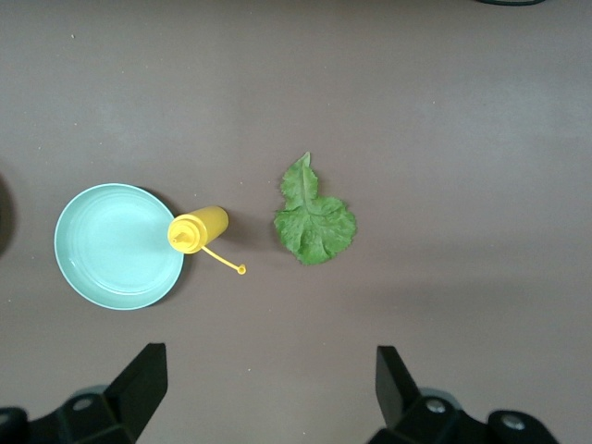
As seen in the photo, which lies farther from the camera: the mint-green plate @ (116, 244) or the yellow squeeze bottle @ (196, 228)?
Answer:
the mint-green plate
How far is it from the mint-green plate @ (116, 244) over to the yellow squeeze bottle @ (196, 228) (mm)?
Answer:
around 227 millimeters
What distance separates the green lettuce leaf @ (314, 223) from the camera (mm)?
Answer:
around 555 millimeters
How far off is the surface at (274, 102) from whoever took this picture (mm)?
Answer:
around 536 millimeters
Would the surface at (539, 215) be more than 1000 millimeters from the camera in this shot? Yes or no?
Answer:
no
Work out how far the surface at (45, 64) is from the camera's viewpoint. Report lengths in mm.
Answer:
around 530 millimeters
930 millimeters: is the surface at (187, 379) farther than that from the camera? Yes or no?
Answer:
no
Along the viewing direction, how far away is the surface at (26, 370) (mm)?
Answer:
around 601 millimeters
